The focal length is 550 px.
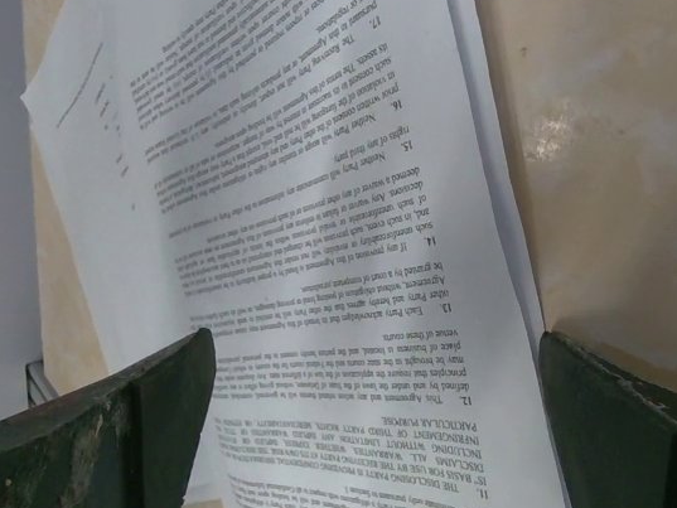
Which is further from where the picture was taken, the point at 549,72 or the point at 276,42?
the point at 276,42

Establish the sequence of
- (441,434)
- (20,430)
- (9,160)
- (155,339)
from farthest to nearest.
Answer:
1. (9,160)
2. (155,339)
3. (441,434)
4. (20,430)

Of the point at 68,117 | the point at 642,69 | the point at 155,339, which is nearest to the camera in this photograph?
the point at 642,69

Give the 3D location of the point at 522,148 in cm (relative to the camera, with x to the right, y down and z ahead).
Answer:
(4.9, -2.8, 14.2)

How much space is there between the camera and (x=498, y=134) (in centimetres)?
14.5

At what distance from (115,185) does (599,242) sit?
284mm

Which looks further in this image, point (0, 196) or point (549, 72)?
point (0, 196)

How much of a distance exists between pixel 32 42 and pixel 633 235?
418 mm

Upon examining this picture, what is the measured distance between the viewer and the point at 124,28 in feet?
0.96

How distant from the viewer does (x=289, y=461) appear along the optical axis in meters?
0.25

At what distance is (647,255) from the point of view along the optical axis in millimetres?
122

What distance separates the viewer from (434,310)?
0.17 metres

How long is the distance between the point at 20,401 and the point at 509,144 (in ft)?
2.00

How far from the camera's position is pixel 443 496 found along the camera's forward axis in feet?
0.59

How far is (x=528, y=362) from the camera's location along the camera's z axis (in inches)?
5.87

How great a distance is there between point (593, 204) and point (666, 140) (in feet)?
0.07

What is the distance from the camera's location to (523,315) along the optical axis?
0.487 feet

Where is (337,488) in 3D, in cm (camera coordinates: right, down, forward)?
(0.0, 9.7, 22.3)

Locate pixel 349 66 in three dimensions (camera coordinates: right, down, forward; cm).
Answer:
(0.4, -6.2, 18.1)

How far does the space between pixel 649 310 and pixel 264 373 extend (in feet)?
0.56

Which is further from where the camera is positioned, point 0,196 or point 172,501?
point 0,196

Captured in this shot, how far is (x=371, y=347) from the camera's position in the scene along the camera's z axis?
7.69 inches

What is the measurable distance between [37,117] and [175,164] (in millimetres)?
197
